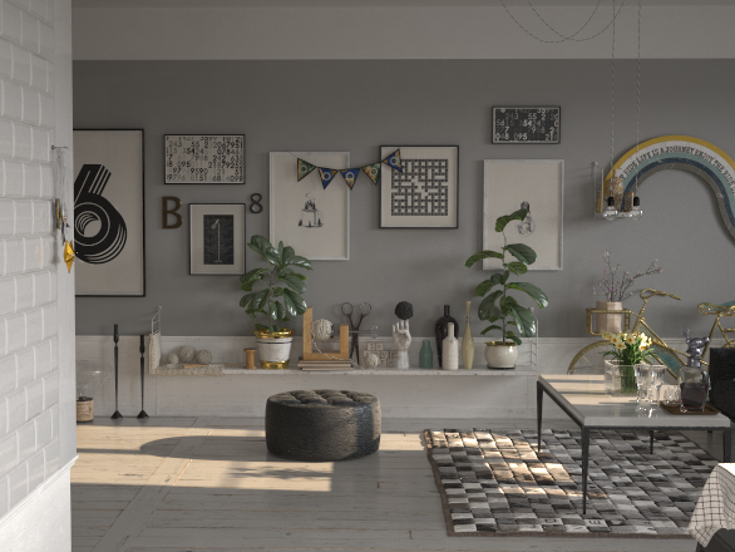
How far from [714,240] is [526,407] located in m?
1.83

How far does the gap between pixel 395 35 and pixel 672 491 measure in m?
3.82

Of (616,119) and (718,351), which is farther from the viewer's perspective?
(616,119)

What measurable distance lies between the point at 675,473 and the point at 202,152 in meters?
3.96

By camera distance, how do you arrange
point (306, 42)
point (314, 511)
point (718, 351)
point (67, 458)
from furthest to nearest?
1. point (306, 42)
2. point (718, 351)
3. point (314, 511)
4. point (67, 458)

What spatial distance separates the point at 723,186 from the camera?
26.6 ft

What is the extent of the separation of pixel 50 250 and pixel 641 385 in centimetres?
320

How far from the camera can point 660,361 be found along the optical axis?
8.01 m

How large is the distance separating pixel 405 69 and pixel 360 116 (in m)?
0.47

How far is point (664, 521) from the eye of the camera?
5427 millimetres

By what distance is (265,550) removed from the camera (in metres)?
4.97

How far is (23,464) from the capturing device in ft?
11.5

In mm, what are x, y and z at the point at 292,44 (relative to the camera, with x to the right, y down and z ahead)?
(-545, -1686, 8066)

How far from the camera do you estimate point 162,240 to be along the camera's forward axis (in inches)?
321

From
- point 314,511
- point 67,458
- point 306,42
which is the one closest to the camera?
point 67,458

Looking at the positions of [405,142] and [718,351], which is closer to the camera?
[718,351]

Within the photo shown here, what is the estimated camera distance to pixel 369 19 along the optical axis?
8060mm

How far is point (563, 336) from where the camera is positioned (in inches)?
323

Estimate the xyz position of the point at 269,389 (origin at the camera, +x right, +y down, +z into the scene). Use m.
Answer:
(-0.73, 0.84, 8.21)

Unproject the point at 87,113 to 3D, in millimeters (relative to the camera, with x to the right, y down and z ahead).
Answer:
(-2060, -1194, 8087)

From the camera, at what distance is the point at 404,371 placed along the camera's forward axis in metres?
7.90

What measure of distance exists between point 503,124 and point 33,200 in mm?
5003

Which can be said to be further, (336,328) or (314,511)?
(336,328)
